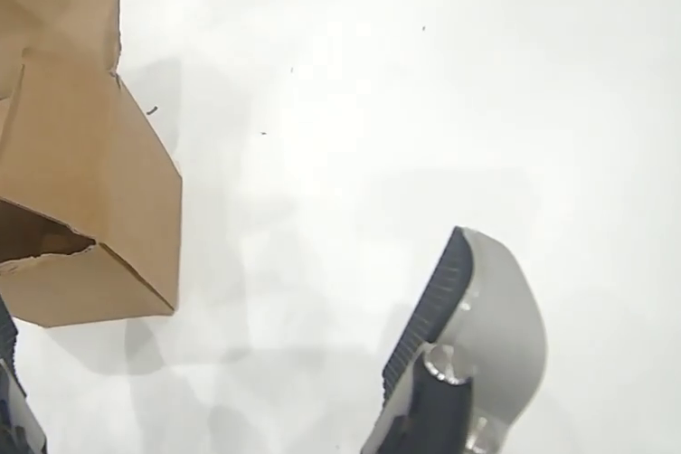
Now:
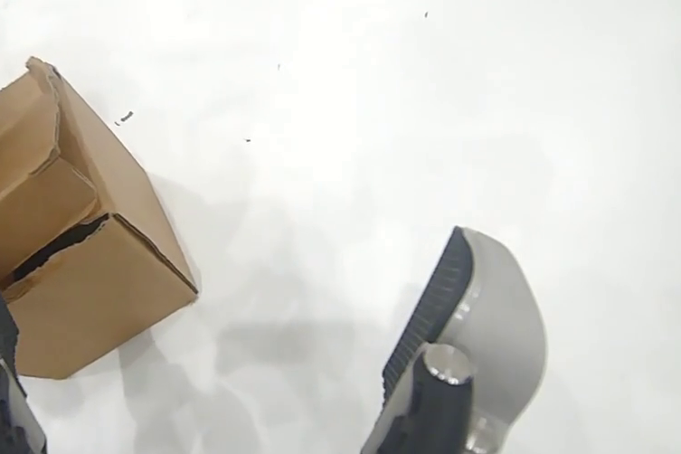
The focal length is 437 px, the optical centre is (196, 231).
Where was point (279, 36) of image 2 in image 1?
[293, 44]
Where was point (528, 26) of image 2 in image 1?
[513, 41]
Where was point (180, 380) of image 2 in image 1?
[200, 339]
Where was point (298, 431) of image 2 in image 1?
[307, 382]
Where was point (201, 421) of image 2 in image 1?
[219, 375]
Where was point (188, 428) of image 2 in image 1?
[207, 380]
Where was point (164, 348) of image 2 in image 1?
[186, 312]
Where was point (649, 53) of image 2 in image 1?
[619, 66]
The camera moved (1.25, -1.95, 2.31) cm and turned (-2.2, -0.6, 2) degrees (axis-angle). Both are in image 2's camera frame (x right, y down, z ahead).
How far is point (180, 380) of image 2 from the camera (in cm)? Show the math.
Same point in image 1: (200, 339)
Lens distortion: small
With the camera's turn undone = (200, 339) rotated by (2.2, 0.6, -2) degrees = (208, 321)
Shift in y = 321 - 380 = -59 px
Pixels from centre = 321 - 231 = 90 px
Depth = (focal length * move down - pixels from centre * move ahead) / shift = (437 * (-1.95) - 90 * 2.31) / (-59) = (-852.15 - 207.9) / (-59) = -1060.05 / (-59) = 18.0 cm
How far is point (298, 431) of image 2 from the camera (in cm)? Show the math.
Same point in image 1: (307, 382)
Lens distortion: small
With the camera's turn undone = (307, 382) rotated by (2.2, 0.6, -2) degrees = (315, 360)
Shift in y = 360 - 431 = -71 px
Pixels from centre = 360 - 231 = 129 px
Depth = (focal length * move down - pixels from centre * move ahead) / shift = (437 * (-1.95) - 129 * 2.31) / (-71) = (-852.15 - 297.99) / (-71) = -1150.14 / (-71) = 16.2 cm
